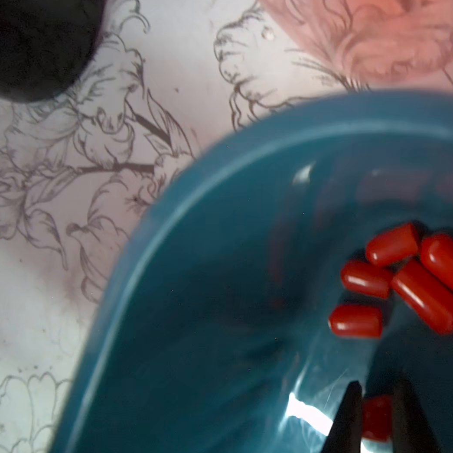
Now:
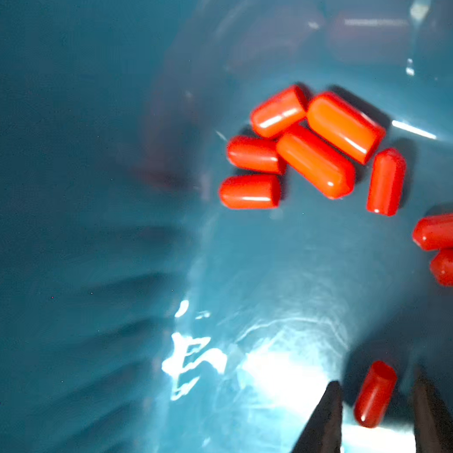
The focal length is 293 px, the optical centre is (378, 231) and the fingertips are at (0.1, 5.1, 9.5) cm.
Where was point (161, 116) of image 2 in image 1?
[283, 241]
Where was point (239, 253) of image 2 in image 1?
[338, 367]
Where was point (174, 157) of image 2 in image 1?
[292, 278]
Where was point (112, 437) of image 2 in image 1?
out of view
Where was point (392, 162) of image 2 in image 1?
out of view
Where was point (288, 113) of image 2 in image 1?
[402, 249]
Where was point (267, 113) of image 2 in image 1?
[381, 246]
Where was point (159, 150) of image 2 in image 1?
[279, 273]
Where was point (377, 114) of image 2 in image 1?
out of view
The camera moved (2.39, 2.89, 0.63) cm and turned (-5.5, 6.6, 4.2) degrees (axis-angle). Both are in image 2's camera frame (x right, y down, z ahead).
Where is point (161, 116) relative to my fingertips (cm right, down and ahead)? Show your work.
Match in image 1: (283, 241)
Lens distortion: small, but non-square pixels can throw off triangulation
Depth by eye ≈ 7.8 cm
Right of the camera ≈ -5.8 cm
Down from the camera ≈ -2.8 cm
From the fingertips = (right, down, depth) - fingertips = (-5.8, -2.8, 7.8) - (0.1, 5.1, 9.5) = (-5.9, -7.9, -1.7) cm
Would closing now pinch that exact spot? no
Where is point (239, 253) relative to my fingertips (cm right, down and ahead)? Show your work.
Match in image 1: (338, 367)
Lens distortion: small
Corrected for the turn = (338, 367) rotated by (5.5, -6.6, -4.2) degrees = (314, 340)
Shift in y = 340 - 253 = 87 px
Pixels from centre = 340 - 231 = 109 px
Depth = (focal length * move down - pixels from centre * move ahead) / shift = (293 * 2.89 - 109 * 0.63) / 87 = (846.77 - 68.67) / 87 = 778.1 / 87 = 8.9 cm
Right of the camera = (x - centre x) * depth / focal length = (239 - 378) * 8.9 / 293 = -4.2 cm
Down from the camera = (y - centre y) * depth / focal length = (253 - 231) * 8.9 / 293 = 0.7 cm
From the fingertips = (right, down, depth) - fingertips = (-4.2, 0.7, 8.9) - (0.1, 5.1, 9.5) = (-4.3, -4.4, -0.6) cm
Would closing now pinch that exact spot? no
